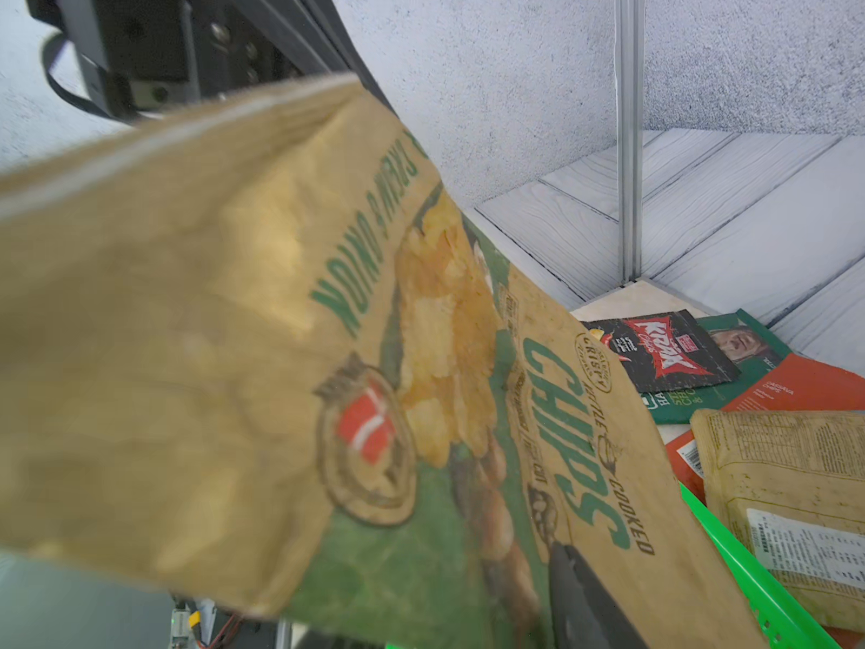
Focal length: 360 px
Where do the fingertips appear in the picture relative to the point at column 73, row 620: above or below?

The fingertips appear above the point at column 73, row 620 in the picture.

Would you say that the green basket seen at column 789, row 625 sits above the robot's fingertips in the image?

No.

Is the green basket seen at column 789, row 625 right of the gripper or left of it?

Right, judging by the image.

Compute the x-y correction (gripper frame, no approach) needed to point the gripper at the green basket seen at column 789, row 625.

Move the gripper 198 millimeters to the right and 157 millimeters down.

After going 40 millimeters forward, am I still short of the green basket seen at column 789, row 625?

yes

